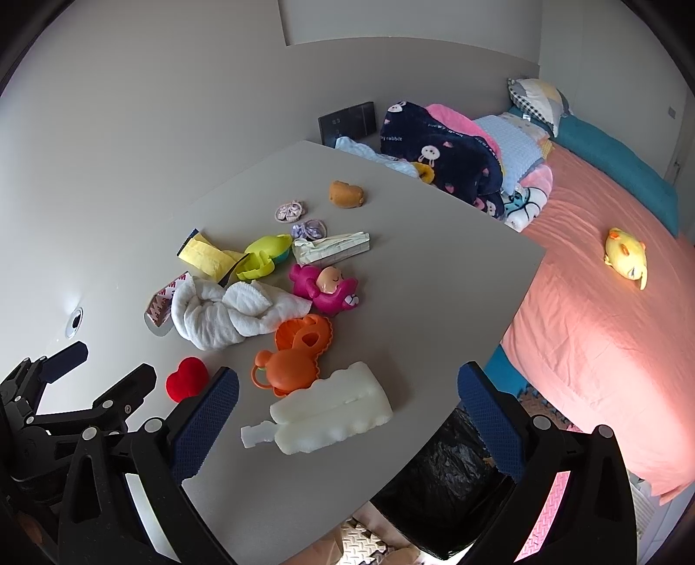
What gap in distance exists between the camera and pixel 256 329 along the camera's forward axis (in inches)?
8.50

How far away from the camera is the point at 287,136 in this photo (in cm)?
46.3

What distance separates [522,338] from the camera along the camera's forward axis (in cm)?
69.6

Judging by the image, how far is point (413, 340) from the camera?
22.6 cm

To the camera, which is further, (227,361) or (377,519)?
(377,519)

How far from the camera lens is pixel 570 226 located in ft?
2.151

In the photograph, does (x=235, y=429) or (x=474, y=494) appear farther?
(x=474, y=494)

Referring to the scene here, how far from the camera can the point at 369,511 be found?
657 millimetres

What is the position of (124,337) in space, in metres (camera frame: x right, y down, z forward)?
(-0.290, 0.058, 0.255)

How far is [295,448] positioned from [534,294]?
711 millimetres

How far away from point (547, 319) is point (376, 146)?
2.208 feet

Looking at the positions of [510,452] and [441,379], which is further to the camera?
[441,379]

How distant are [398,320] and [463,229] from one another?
0.496 feet

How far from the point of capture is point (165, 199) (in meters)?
0.363

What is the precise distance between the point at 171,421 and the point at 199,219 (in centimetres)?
38.4

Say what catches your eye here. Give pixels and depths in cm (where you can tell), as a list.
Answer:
- black bag [448, 478]: 64.7 cm
- yellow plush [626, 259]
- white foam block [323, 415]: 17.2 cm
- pink bed [608, 326]
- brown toy [345, 194]: 31.8 cm
- pink doll toy [325, 287]: 22.6 cm

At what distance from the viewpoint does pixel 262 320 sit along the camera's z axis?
218 millimetres

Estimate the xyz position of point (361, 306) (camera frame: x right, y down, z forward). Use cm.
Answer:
(1.3, 1.3, 25.0)
